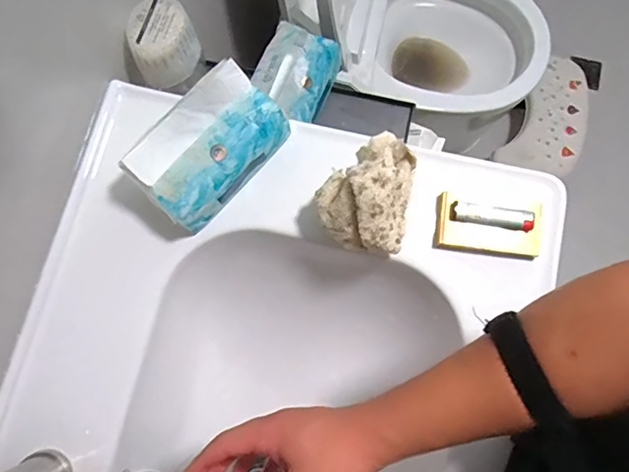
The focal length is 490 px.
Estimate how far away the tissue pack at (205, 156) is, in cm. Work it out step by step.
Endpoints: (152, 202), (262, 92)
Real size ≈ 15.1 cm
Size in the image = √((262 − 152)² + (202 − 92)²) = 156 px
Distance from the camera = focal length × real size / size in the image = 490 × 15.1 / 156 = 47.4 cm
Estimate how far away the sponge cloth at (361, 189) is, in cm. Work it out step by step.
Endpoints: (384, 131), (384, 255)
Real size ≈ 11.9 cm
Size in the image = 255 − 131 = 124 px
Distance from the camera = focal length × real size / size in the image = 490 × 11.9 / 124 = 47.0 cm
